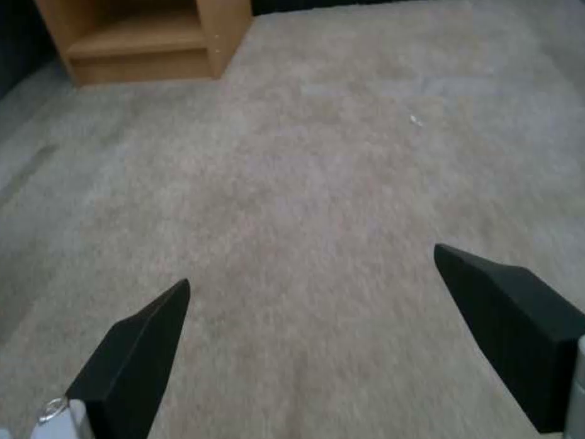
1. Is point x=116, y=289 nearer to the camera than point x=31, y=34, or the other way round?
point x=116, y=289
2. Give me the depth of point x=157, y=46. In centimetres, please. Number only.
67.3
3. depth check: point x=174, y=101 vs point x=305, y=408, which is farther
point x=174, y=101
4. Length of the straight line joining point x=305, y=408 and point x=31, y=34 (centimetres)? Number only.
110.8
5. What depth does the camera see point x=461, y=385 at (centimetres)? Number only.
26.6
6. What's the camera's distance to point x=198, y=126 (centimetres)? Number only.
57.4
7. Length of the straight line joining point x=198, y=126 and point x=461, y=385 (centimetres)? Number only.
50.3
